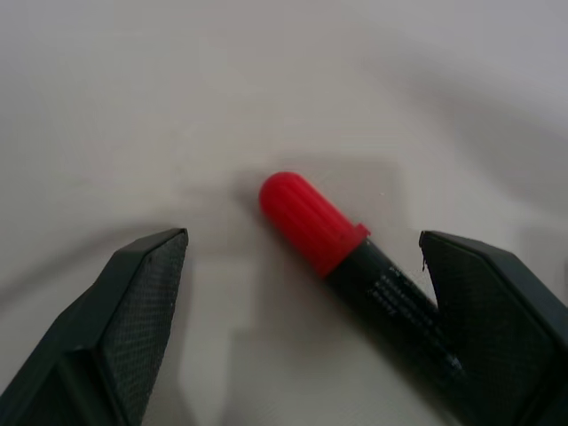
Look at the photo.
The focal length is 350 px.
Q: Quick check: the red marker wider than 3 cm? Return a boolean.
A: false
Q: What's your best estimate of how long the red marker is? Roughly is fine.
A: approx. 7 cm
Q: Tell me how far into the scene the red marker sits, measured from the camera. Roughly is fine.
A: approx. 9 cm
